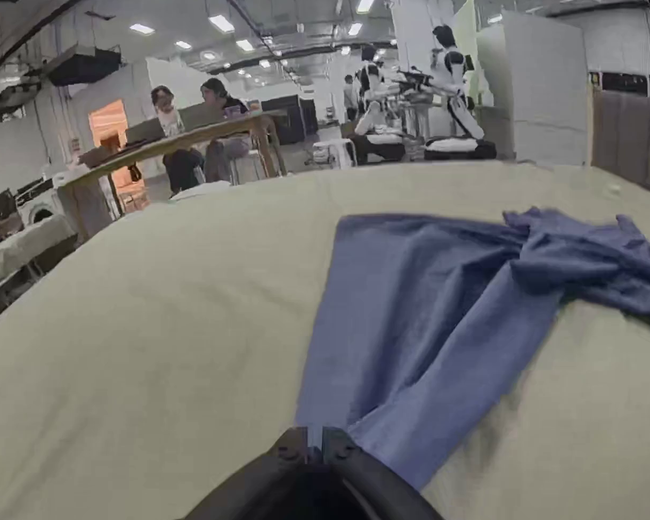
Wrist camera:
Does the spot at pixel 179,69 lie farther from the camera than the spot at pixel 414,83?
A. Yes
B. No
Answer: A
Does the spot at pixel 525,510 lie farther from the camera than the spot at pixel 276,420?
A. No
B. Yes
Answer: A
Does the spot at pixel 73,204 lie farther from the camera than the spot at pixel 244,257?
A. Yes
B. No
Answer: A
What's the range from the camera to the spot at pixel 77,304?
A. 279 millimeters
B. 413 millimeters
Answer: B
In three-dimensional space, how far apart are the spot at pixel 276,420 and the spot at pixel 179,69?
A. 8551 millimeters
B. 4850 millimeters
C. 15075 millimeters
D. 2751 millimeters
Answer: A
